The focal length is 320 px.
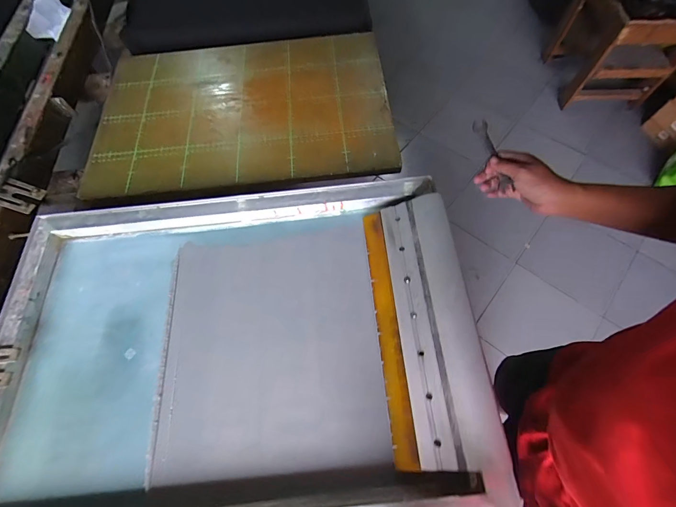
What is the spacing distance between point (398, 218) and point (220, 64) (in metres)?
0.563

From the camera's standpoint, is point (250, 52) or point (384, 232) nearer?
point (384, 232)

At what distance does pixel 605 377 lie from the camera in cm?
30.5

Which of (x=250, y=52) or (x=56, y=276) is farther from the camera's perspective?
(x=250, y=52)

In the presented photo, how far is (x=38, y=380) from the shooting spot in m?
0.437

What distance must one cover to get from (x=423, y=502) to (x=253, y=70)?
0.822 metres

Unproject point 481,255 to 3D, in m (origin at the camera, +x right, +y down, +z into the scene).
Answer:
(0.678, 0.010, 1.487)

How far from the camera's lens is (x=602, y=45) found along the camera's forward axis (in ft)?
5.661

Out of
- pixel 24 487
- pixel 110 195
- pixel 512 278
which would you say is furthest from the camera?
pixel 512 278

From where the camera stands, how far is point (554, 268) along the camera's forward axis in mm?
1436

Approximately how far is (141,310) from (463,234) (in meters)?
1.362

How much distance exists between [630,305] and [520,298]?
1.389 feet

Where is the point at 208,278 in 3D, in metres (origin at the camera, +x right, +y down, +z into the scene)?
(-0.198, 0.038, 0.485)

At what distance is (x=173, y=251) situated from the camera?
516mm

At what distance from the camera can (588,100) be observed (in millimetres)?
1650

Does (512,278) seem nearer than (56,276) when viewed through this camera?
No

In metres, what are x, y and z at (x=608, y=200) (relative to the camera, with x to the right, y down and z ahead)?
(0.356, -0.070, 0.416)

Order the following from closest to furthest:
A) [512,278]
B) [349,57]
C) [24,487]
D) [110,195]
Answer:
[24,487] → [110,195] → [349,57] → [512,278]

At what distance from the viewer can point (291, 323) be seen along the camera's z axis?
1.520 feet

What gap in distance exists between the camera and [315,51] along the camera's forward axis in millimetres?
696

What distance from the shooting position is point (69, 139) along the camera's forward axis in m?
0.636

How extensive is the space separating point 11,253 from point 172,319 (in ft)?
1.030

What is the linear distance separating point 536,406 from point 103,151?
0.911m
